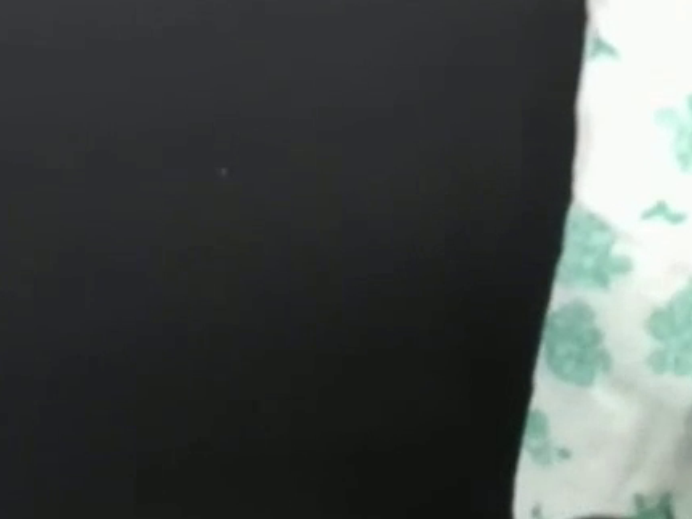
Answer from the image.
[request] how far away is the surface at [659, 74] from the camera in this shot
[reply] ~16.3 centimeters
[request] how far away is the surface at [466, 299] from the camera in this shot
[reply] ~18.7 centimeters
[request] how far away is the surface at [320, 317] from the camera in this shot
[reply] ~19.3 centimeters
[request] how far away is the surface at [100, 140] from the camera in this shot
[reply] ~19.3 centimeters
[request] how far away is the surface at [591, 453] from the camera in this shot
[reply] ~17.1 centimeters
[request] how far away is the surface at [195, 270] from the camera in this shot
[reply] ~19.5 centimeters
